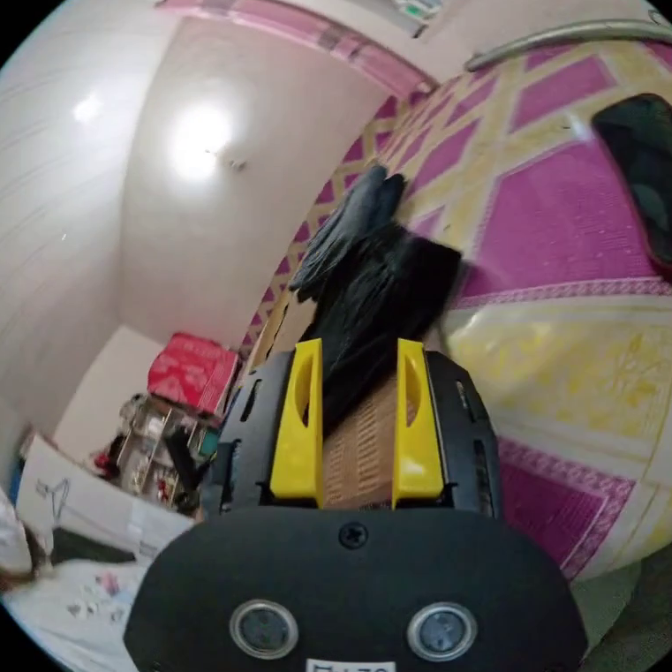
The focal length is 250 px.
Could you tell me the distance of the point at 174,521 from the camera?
1.91 m

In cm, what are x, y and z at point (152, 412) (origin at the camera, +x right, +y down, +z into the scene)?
(-261.3, 104.0, 292.7)

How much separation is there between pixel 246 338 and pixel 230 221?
5.399 ft

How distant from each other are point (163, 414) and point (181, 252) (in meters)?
2.18

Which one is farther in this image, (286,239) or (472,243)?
(286,239)

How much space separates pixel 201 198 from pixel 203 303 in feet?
4.47

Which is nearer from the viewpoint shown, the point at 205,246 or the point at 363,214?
the point at 363,214

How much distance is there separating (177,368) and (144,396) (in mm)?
635

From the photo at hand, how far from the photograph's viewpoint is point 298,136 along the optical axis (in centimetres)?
169.7

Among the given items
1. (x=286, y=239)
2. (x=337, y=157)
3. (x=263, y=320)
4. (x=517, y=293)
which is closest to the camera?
(x=517, y=293)

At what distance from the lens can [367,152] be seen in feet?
5.64

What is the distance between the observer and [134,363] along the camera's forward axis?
3.23 m

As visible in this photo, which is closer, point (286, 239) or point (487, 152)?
point (487, 152)

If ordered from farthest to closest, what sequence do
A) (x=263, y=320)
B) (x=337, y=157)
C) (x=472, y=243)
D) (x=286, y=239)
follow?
(x=263, y=320)
(x=286, y=239)
(x=337, y=157)
(x=472, y=243)

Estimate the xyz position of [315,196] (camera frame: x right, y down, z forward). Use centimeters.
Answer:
(-20.2, -124.7, 206.6)

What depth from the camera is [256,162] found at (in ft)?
6.14

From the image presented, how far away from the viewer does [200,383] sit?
10.292 ft

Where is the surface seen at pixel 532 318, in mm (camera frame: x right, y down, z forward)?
(163, -16, 169)

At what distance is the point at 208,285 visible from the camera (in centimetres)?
284.5

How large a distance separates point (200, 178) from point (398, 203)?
7.713 feet

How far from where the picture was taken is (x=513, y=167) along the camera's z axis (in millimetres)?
252

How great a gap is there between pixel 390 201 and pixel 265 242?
2.15 metres

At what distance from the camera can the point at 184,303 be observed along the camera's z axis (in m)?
3.05
